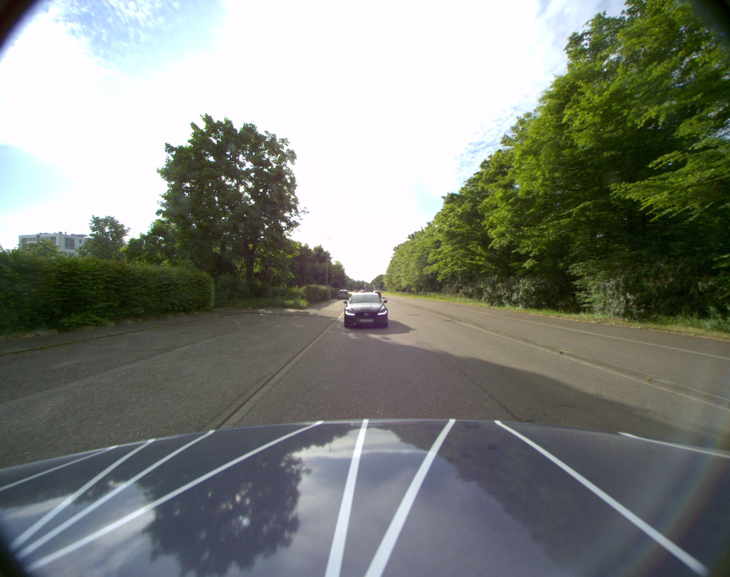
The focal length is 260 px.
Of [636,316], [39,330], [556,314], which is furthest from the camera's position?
[556,314]

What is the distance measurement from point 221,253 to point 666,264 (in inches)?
1025

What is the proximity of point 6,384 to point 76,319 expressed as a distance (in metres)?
4.96

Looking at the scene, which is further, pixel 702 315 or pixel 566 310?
pixel 566 310

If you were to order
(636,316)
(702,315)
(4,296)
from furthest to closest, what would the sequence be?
(636,316) → (702,315) → (4,296)

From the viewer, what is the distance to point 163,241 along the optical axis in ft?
79.2

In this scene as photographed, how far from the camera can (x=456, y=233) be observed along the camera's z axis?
21.5 meters

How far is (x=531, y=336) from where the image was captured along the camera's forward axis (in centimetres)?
995

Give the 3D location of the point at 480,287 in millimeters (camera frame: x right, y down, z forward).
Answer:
(11247, -358, 25378)

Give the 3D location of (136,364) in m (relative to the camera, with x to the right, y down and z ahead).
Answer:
(-4.86, 1.55, 5.41)

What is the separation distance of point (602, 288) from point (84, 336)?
18.4 m

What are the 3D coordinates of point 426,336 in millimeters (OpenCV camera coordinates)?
(2434, 1843, 10423)

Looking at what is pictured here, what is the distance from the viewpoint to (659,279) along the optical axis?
9.20 meters

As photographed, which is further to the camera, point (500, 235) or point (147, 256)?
point (147, 256)

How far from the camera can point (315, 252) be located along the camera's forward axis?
6950 cm

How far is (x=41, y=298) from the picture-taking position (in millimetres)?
6920

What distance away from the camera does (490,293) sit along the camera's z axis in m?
20.0

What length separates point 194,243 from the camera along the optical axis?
1665cm

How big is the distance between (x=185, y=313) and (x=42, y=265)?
567 cm

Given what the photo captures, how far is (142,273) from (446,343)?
473 inches

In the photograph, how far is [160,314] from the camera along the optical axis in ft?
36.0

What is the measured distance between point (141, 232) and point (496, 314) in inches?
1144

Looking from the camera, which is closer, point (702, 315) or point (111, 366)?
point (111, 366)
